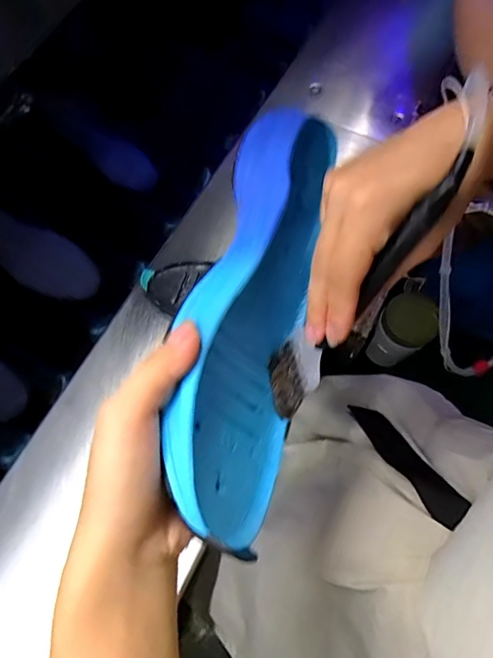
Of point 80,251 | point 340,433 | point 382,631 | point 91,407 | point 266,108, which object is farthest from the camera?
point 266,108

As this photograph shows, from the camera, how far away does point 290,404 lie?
0.910 ft

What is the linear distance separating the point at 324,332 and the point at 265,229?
68 mm

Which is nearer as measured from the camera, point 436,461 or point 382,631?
point 382,631

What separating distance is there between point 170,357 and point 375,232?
0.366 feet

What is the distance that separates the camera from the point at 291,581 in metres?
0.388

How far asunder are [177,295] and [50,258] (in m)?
0.197

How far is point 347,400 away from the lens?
521 millimetres

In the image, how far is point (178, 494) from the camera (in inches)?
7.27

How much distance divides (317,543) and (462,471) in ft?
0.449

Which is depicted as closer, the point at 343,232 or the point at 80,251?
the point at 343,232

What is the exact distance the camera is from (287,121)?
27.8 centimetres

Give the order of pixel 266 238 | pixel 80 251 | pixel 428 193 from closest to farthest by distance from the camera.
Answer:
pixel 428 193
pixel 266 238
pixel 80 251

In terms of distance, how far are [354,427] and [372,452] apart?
0.050 metres

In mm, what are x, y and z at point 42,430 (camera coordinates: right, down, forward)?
(-230, 115, 490)

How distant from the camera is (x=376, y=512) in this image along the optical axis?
14.08 inches

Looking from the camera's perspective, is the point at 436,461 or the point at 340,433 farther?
the point at 340,433

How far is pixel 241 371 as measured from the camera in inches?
10.01

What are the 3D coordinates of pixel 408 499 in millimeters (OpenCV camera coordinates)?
(129, 136, 346)

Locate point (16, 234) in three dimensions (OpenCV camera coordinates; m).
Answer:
(-0.316, -0.129, 0.597)

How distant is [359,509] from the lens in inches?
14.50

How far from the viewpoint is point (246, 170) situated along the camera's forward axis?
0.908ft
